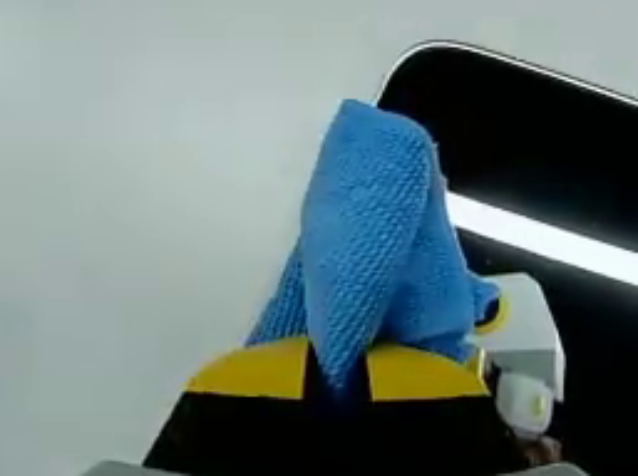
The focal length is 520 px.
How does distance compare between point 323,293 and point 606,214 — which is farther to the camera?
point 606,214

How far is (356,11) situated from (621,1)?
0.092 metres

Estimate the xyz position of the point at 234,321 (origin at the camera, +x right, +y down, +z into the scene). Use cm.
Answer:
(-2.5, 2.6, 15.9)

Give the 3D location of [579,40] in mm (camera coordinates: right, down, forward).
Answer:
(82, -57, 139)

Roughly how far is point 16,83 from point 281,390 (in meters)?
0.206

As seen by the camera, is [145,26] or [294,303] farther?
[145,26]

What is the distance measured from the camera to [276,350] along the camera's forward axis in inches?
3.86

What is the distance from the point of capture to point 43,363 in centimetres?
17.8

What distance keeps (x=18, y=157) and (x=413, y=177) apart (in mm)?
175

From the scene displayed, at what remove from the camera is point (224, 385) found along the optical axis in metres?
0.088

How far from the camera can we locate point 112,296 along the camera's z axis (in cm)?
17.3

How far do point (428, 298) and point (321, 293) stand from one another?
23 millimetres

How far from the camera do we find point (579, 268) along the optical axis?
5.00 inches

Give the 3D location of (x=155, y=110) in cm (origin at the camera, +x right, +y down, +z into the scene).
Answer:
(-6.0, -4.5, 18.1)

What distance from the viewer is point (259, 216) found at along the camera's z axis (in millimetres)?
162

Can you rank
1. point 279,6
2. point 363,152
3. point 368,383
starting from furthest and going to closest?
1. point 279,6
2. point 363,152
3. point 368,383

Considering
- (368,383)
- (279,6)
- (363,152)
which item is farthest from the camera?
(279,6)

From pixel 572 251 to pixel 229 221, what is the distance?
102 mm

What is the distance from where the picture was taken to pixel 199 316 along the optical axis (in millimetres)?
163

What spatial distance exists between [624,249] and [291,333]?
89 millimetres

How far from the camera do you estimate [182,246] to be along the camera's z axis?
168mm

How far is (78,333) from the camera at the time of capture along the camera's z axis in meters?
0.175

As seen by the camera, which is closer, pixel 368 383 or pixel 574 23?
pixel 368 383
